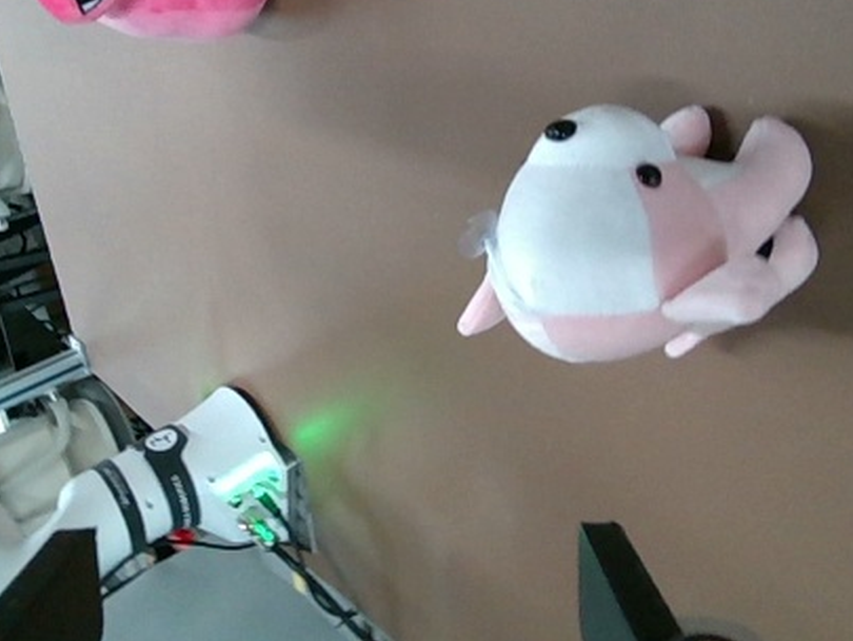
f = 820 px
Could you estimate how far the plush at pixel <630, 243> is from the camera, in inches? 13 inches
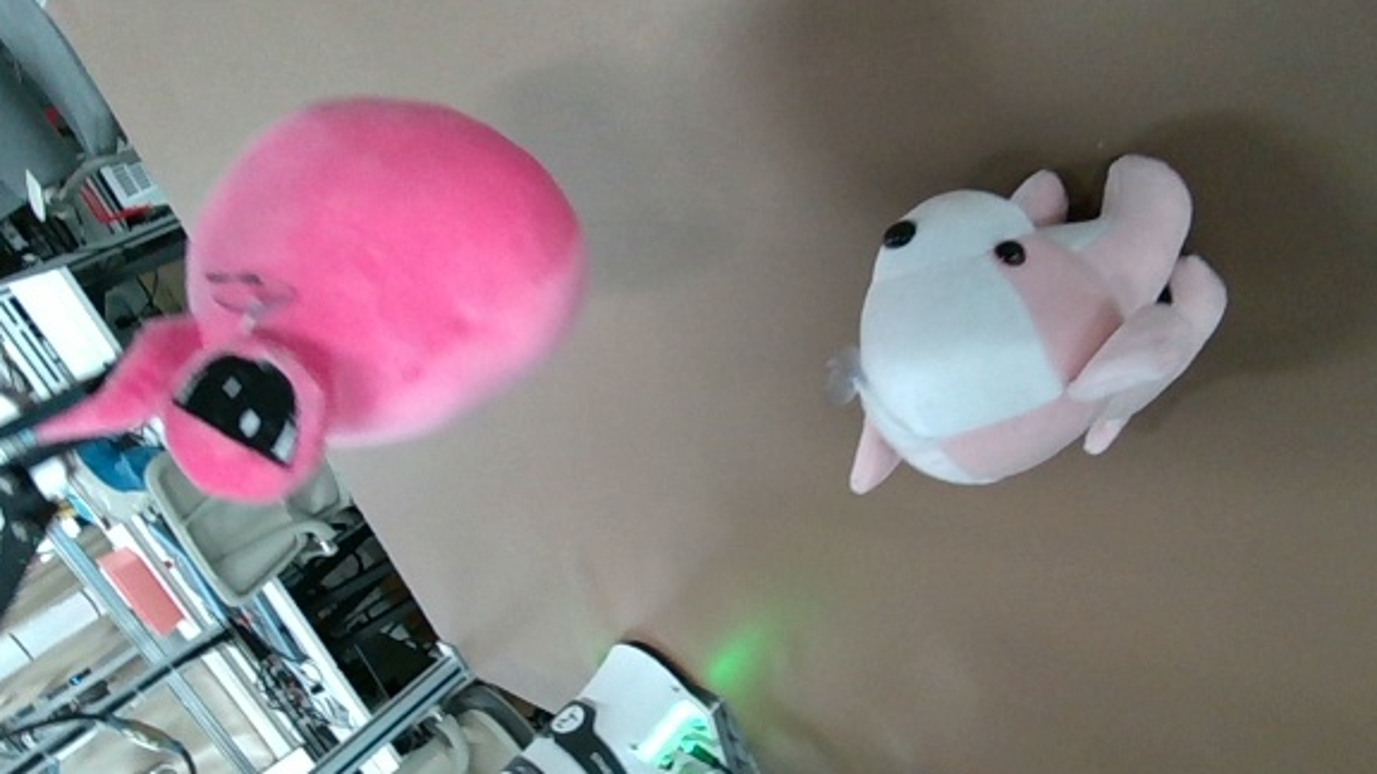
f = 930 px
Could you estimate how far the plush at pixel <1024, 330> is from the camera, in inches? 13 inches
